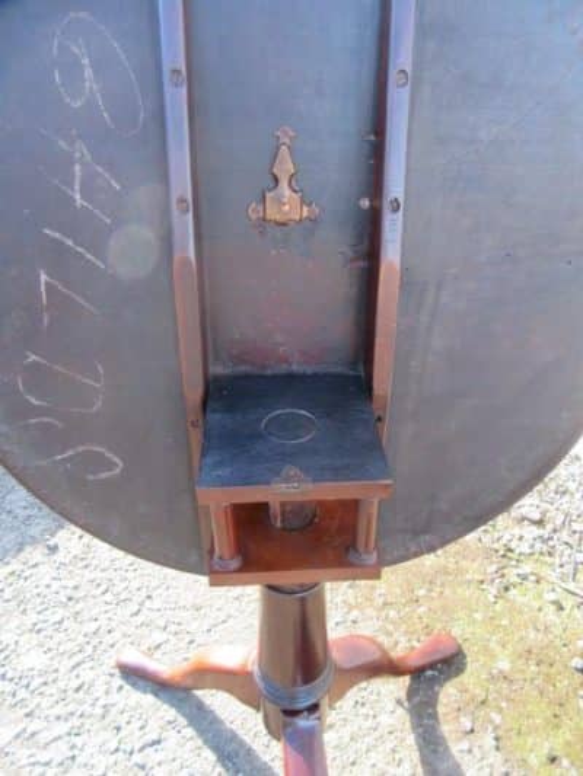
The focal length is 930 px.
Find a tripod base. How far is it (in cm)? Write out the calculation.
Pixel: (292, 670)
Opposite edges: (123, 670), (458, 650)
Span in pixels = √((458 - 123)² + (670 - 650)²) = 336 px
Real span ≈ 58.5 cm
Depth = focal length × real span / span in pixels = 930 × 58.5 / 336 = 161.9 cm
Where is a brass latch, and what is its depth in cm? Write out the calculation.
Pixel: (284, 189)
Opposite edges: (282, 224), (286, 127)
Span in pixels = √((286 - 282)² + (224 - 127)²) = 97 px
Real span ≈ 10.9 cm
Depth = focal length × real span / span in pixels = 930 × 10.9 / 97 = 104.5 cm
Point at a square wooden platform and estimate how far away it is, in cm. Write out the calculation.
Pixel: (290, 440)
Opposite edges: (204, 440), (379, 441)
Span in pixels = √((379 - 204)² + (441 - 440)²) = 175 px
Real span ≈ 19.2 cm
Depth = focal length × real span / span in pixels = 930 × 19.2 / 175 = 102.0 cm
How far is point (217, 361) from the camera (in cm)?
113.8
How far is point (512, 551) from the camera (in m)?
2.347
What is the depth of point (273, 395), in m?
1.102
